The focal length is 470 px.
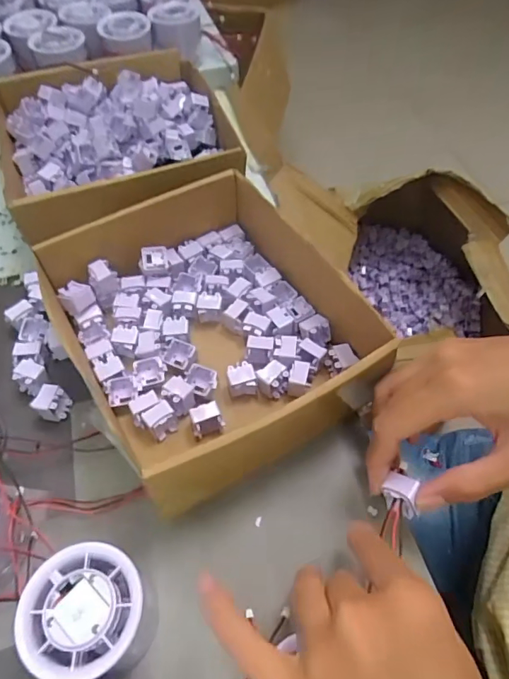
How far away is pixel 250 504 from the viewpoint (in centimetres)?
30.0

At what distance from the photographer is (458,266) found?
102.5cm

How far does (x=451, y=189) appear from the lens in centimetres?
82.9

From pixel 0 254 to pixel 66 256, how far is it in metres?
0.121

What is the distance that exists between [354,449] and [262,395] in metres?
0.074

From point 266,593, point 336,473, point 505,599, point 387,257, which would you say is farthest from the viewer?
point 387,257

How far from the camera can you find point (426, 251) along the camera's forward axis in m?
1.046

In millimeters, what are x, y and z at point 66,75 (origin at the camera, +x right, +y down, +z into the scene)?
(-189, -265, 470)

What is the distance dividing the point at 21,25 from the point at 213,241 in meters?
0.358

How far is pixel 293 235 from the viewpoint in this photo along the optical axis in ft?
1.150

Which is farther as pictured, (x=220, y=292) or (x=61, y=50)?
(x=61, y=50)

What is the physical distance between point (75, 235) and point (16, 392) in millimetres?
122

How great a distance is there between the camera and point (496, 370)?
24.2cm

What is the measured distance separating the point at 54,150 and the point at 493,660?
569mm

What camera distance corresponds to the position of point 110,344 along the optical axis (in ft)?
1.129

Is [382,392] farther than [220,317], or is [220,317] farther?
[220,317]

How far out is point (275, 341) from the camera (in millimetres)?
345

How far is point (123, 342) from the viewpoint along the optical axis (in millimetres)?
346

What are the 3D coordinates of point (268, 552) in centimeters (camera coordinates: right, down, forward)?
(0.8, 12.8, 28.3)

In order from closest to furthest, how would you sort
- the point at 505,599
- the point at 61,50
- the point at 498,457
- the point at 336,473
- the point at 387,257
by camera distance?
the point at 498,457
the point at 336,473
the point at 505,599
the point at 61,50
the point at 387,257

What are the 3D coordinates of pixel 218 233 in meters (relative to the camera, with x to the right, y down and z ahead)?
(-0.032, -0.092, 0.406)

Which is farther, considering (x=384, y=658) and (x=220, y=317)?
(x=220, y=317)

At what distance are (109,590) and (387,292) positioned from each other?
913 millimetres
